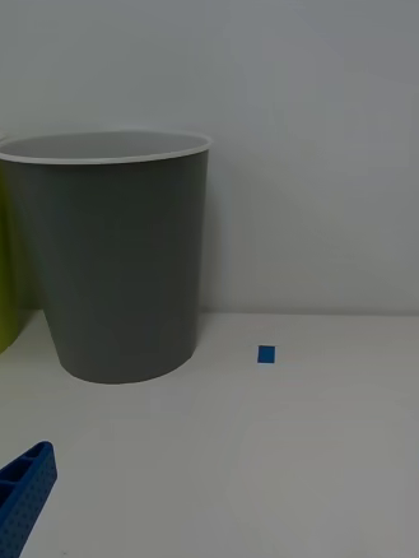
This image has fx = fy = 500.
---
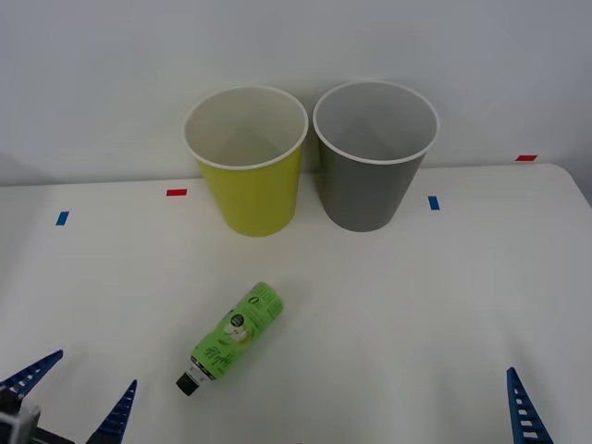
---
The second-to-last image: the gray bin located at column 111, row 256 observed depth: 45.9cm.
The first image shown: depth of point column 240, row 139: 57.5cm.
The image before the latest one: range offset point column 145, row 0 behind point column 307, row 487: 17.0cm.
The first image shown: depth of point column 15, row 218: 51.0cm.
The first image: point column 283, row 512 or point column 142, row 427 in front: Point column 283, row 512.
